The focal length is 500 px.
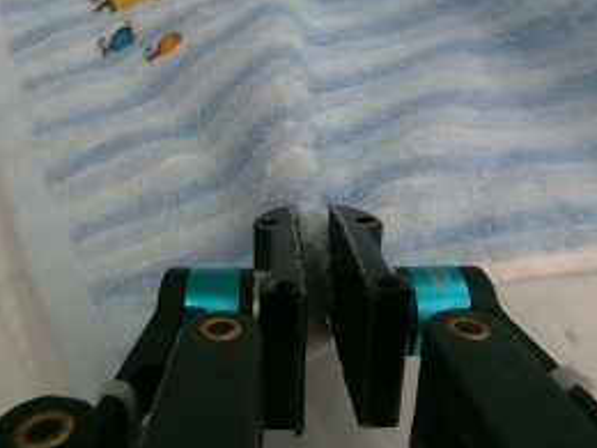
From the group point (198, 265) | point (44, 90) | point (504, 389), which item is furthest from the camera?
point (44, 90)

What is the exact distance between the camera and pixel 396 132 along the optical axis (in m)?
0.131

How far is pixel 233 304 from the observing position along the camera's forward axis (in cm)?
7.8

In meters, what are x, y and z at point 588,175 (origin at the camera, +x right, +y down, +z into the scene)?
(0.070, -0.012, 0.125)

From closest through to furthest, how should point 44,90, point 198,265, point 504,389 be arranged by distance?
point 504,389 → point 198,265 → point 44,90

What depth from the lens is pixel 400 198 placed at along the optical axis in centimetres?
10.4

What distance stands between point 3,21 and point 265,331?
13.0 centimetres

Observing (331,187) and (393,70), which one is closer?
(331,187)

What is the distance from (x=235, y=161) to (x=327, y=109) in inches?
1.43

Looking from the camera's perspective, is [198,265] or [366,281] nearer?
[366,281]

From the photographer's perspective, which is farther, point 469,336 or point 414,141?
point 414,141

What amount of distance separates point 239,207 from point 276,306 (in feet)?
0.112

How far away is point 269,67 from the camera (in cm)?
13.4

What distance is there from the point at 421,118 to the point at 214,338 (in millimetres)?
90

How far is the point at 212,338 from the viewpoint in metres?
0.065

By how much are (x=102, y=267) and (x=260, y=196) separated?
3.5 cm

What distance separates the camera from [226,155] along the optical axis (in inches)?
4.38

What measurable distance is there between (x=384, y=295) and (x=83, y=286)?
5.7 centimetres

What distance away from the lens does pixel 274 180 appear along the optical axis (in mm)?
103

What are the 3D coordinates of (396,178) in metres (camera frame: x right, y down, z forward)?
(0.020, -0.010, 0.107)

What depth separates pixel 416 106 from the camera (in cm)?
13.5

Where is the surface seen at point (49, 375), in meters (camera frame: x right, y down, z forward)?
(-0.049, 0.030, 0.094)

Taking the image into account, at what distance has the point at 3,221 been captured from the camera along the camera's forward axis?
118 millimetres
